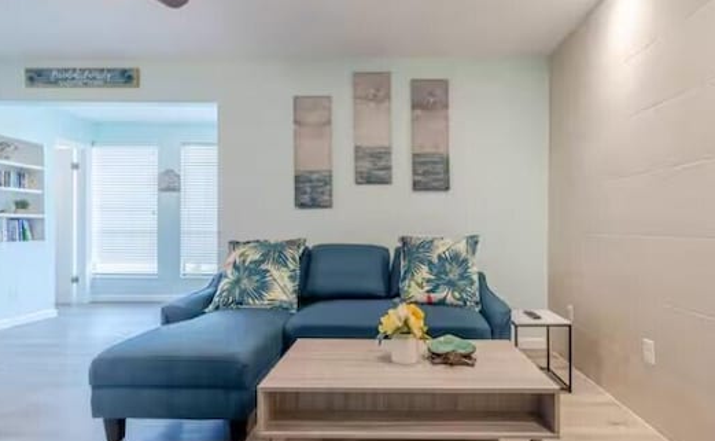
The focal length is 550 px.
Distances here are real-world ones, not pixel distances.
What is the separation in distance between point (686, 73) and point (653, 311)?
3.75ft

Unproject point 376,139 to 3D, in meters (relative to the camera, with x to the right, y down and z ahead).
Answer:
(0.16, -0.67, 4.50)

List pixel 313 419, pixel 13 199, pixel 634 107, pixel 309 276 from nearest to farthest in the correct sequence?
1. pixel 313 419
2. pixel 634 107
3. pixel 309 276
4. pixel 13 199

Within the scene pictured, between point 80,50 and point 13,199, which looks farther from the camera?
point 13,199

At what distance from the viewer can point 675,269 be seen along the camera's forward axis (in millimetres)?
2419

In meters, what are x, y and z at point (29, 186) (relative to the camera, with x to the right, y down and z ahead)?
(-3.60, -0.38, 6.22)

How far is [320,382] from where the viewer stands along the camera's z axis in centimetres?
209

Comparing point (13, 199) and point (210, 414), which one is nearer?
point (210, 414)

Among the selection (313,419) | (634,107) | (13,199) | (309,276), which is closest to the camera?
(313,419)

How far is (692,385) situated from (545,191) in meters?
2.32

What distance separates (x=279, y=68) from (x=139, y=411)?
294 centimetres

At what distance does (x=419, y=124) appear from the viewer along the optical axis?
4480 mm

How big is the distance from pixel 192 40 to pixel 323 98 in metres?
1.08

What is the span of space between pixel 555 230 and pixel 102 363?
3232 millimetres

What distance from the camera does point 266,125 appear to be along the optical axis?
4.58 meters

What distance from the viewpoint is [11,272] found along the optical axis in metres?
5.79

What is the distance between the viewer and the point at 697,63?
2.22 meters

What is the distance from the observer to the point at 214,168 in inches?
286

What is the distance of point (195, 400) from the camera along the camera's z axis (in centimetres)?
255

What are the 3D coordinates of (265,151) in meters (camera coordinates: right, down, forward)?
(-0.76, -0.57, 4.58)

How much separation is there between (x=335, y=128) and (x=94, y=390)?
2676mm

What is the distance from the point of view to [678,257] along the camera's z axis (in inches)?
94.2

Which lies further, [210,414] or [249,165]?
[249,165]
